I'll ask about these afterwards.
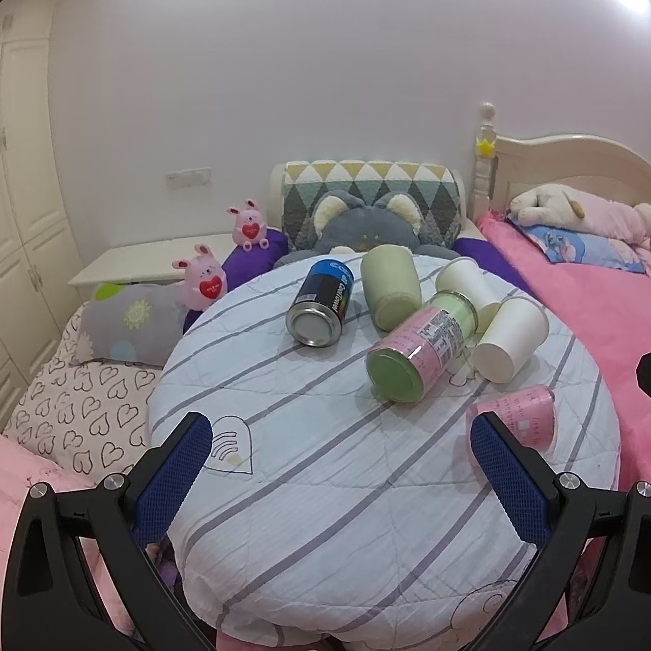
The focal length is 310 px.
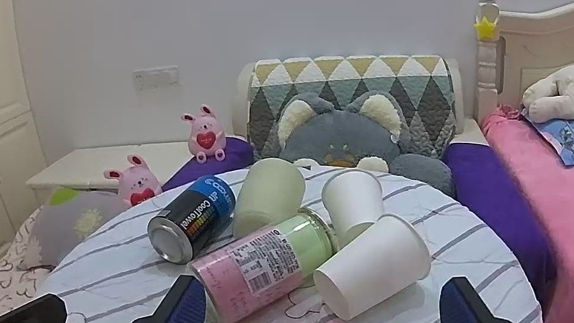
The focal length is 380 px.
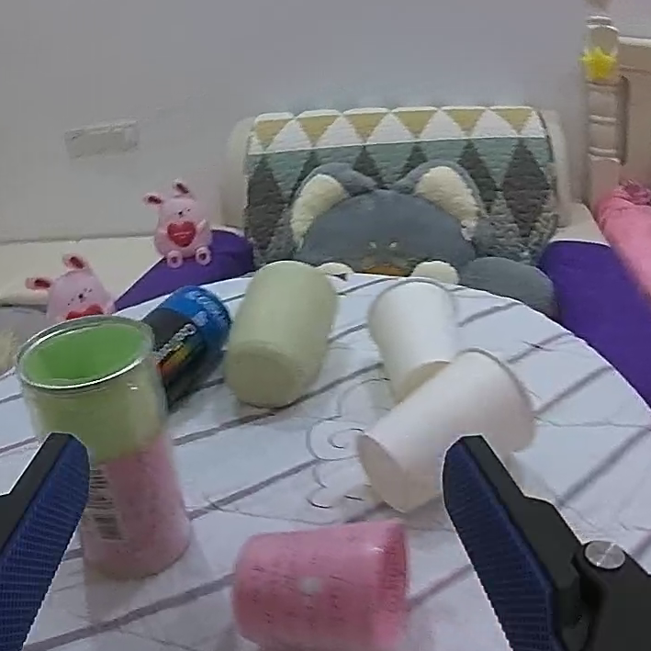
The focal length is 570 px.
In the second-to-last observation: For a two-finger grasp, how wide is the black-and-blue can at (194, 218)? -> 64 mm
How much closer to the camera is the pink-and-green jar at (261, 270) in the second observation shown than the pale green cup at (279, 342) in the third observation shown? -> 81 mm
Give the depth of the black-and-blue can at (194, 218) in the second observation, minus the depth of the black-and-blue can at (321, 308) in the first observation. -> 66 mm
